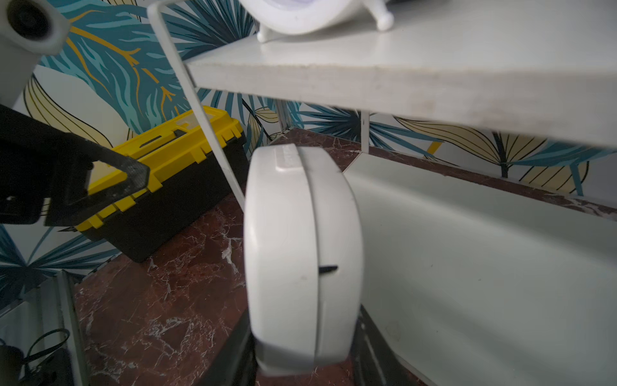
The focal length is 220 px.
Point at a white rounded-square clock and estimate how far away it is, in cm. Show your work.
Location: (299, 241)
Opposite edges: (244, 262), (364, 254)
Span in pixels = sqrt((364 - 244)^2 + (262 - 254)^2) = 120 px
Real span: about 3.9 cm
Depth = focal length * real span / span in pixels = 220 * 3.9 / 120 = 7.2 cm
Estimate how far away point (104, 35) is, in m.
0.432
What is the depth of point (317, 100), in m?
0.069
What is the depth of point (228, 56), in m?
0.098
